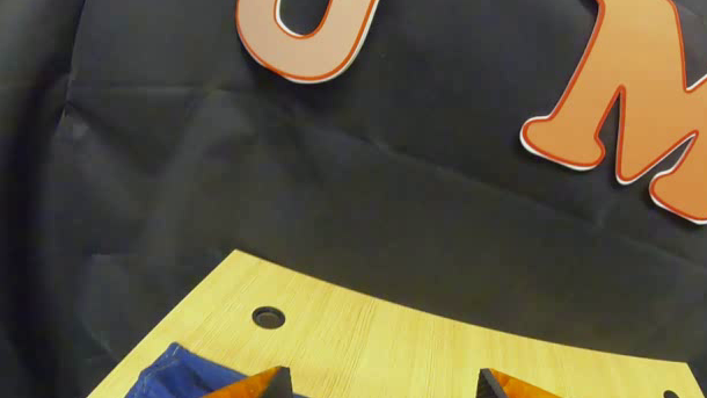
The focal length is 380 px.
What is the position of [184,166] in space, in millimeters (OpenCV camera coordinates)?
(-321, -73, 652)

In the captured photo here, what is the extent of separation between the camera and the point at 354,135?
0.529m

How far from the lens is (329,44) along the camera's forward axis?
0.453 m

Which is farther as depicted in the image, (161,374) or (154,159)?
(154,159)

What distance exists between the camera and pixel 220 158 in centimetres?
63.5

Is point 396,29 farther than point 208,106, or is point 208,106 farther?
point 208,106

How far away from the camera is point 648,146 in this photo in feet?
1.222

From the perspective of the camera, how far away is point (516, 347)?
25.43 inches

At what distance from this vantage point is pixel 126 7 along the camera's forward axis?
46.4cm

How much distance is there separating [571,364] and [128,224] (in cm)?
99.9

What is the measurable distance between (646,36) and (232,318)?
0.769 metres

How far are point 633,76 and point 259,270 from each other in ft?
2.405

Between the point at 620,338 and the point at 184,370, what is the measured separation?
2.772ft

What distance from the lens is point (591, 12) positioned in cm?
32.4

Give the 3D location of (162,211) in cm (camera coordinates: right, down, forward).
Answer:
(-39.5, 2.4, 69.5)

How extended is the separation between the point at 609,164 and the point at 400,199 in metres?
0.316

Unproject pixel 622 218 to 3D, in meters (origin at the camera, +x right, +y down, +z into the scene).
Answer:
(0.401, 0.028, 0.449)

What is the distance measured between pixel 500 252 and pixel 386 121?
0.980 ft

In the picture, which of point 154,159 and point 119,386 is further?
point 154,159

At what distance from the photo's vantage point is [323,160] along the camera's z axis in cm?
57.2

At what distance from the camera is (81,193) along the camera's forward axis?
61.2cm
